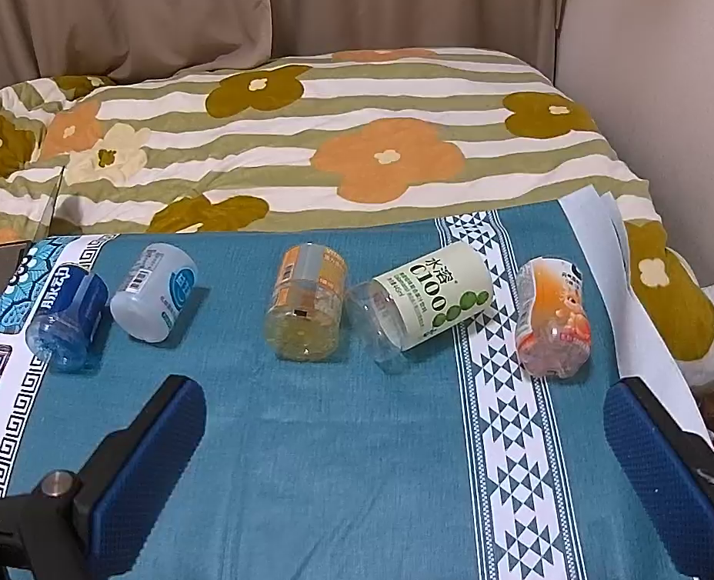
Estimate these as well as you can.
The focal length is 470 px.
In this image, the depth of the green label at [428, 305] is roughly 0.351 m.
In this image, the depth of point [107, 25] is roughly 1.253 m.
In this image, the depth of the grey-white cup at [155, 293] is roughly 0.382 m.
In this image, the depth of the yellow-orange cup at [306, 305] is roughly 0.353 m.
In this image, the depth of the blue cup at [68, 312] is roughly 0.371 m.
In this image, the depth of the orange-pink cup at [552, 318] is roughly 0.326 m.
